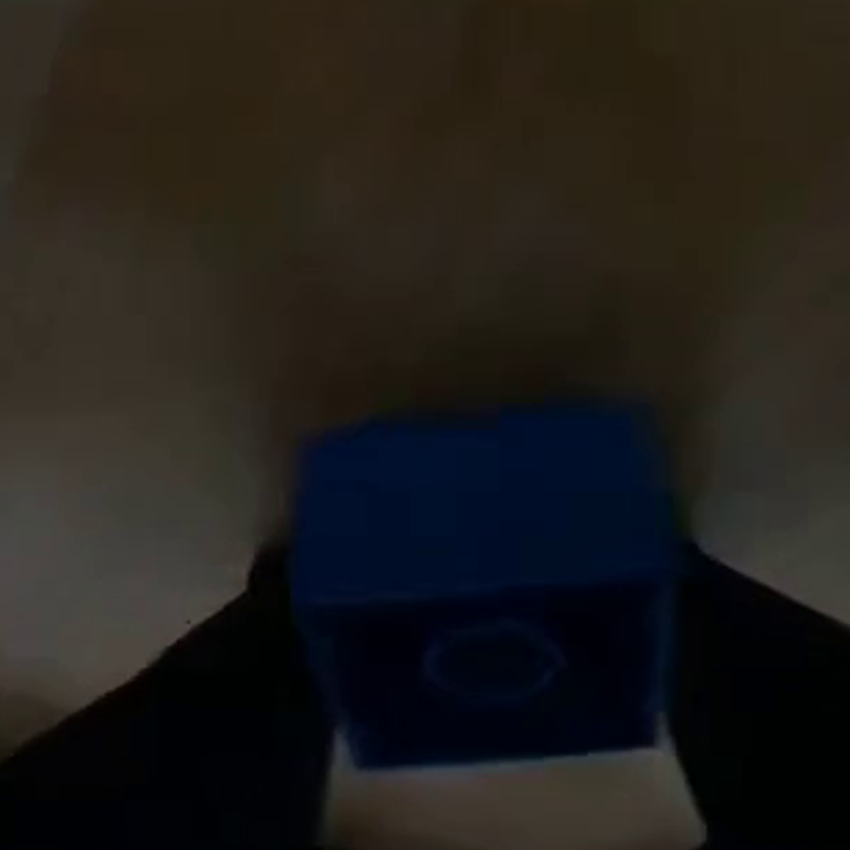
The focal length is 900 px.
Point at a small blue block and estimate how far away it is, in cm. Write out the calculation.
Pixel: (487, 525)
Opposite edges: (295, 603), (680, 568)
Apparent span = sqrt((680 - 295)**2 + (603 - 568)**2) = 387 px
Actual span ~ 3.3 cm
Distance = focal length * actual span / apparent span = 900 * 3.3 / 387 = 7.7 cm
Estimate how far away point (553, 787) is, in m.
0.147
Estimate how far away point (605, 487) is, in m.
0.079
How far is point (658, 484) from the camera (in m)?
0.079
